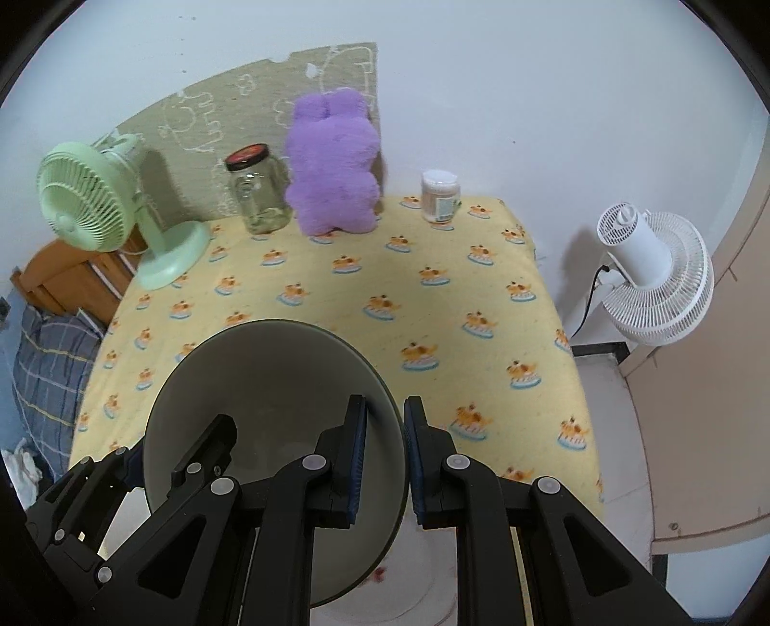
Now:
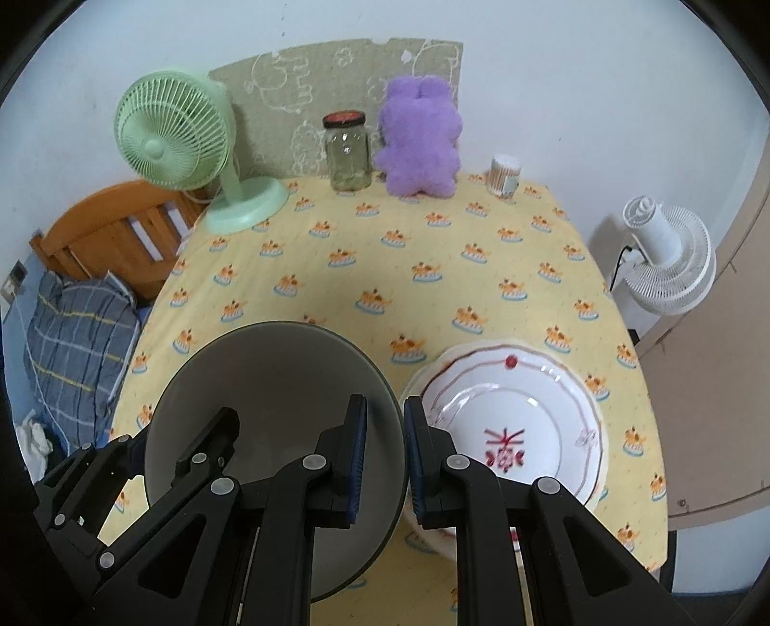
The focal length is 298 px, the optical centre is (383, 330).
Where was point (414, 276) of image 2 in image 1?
hidden
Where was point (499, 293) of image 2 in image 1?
[400, 363]
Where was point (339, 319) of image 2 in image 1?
hidden
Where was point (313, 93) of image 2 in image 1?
[221, 129]
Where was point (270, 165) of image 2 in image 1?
[197, 208]
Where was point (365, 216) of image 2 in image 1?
[270, 266]
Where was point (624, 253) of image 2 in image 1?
[601, 274]
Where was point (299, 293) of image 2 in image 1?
hidden
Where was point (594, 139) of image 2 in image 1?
[559, 138]
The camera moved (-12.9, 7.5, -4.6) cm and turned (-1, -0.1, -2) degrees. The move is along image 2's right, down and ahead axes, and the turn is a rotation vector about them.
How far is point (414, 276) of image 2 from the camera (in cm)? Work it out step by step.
In image 1: hidden, so can't triangulate
Estimated depth: about 37.1 cm
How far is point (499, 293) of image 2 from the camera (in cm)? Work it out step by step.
In image 1: (400, 363)
Lens distortion: too large to triangulate
Estimated depth: about 35.2 cm
